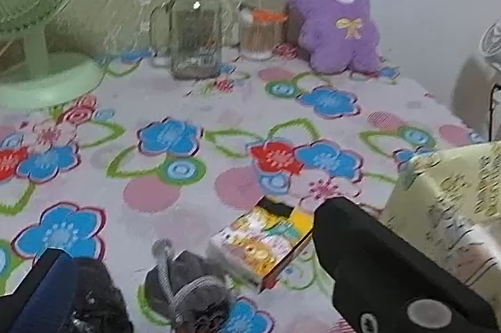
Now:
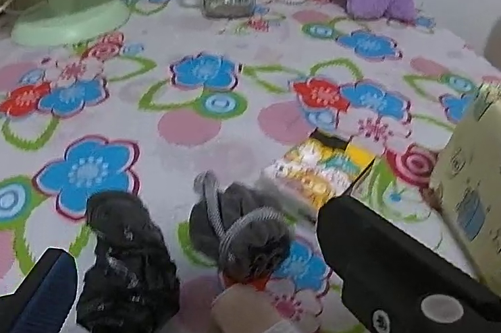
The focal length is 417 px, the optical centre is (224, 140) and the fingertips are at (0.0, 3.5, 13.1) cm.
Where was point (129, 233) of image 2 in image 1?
[91, 298]
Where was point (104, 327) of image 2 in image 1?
out of view
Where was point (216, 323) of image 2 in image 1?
out of view
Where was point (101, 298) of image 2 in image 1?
out of view
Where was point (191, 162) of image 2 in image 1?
[151, 228]
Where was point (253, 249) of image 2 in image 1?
[196, 313]
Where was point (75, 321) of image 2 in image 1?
out of view
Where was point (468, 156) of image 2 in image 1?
[401, 222]
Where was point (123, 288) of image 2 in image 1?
out of view
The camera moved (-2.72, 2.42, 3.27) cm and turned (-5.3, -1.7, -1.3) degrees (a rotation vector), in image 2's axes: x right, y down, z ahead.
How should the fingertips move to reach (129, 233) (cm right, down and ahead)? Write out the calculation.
In image 1: (91, 298)
Lens distortion: too large to triangulate
Estimated depth ≈ 21.3 cm
Right of the camera ≈ -5.0 cm
Down from the camera ≈ 4.9 cm
From the fingertips = (right, down, depth) − fingertips = (-5.0, 4.9, 21.3) − (0.0, 3.5, 13.1) = (-5.0, 1.4, 8.2) cm
Between the fingers? no
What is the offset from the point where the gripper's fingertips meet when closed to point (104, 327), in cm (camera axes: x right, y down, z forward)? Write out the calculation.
In image 1: out of view, so can't triangulate
Estimated depth ≈ 18.5 cm
Right of the camera ≈ -5.9 cm
Down from the camera ≈ 9.2 cm
From the fingertips = (right, down, depth) − fingertips = (-5.9, 9.2, 18.5) − (0.0, 3.5, 13.1) = (-5.9, 5.7, 5.4) cm
Between the fingers? no
